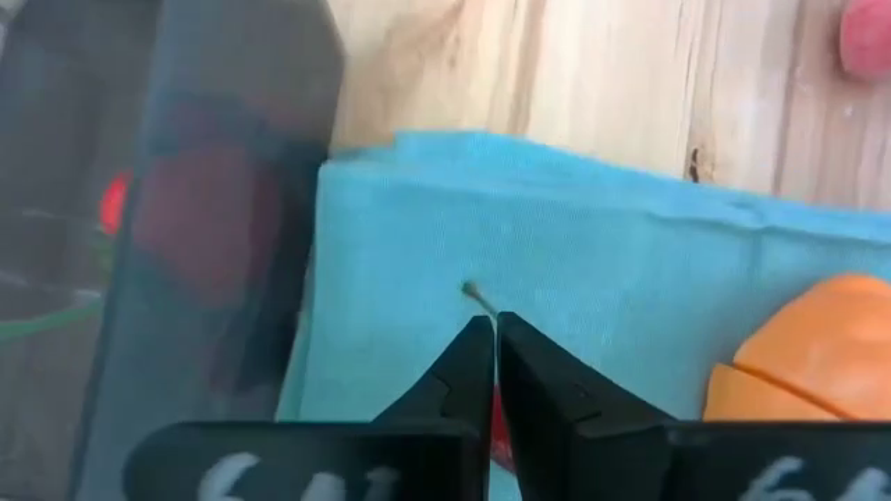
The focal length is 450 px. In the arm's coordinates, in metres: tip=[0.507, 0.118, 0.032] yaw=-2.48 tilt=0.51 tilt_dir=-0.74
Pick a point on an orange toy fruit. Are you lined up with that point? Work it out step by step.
Orange toy fruit: pixel (809, 375)
Going straight down, the gripper lands at: (492, 331)
Error right in the image ≈ 0.069 m
Error up in the image ≈ -0.009 m
Image right, in the arm's axes = (cos(yaw), sin(yaw)) = (cos(-2.48), sin(-2.48)) = (-0.789, -0.614)
Image up, in the arm's axes = (-sin(yaw), cos(yaw)) = (0.614, -0.789)
Move = error right × image right + error up × image up = 0.069 × (-0.789, -0.614) + (-0.009) × (0.614, -0.789) = (-0.060, -0.035) m
Goal = tip + move = (0.507, 0.118) + (-0.060, -0.035) = (0.447, 0.083) m
Length of the move = √((-0.060)² + (-0.035)²) = 0.069 m
Lined up (within 0.02 m)? 0.069 ≥ 0.02, so no
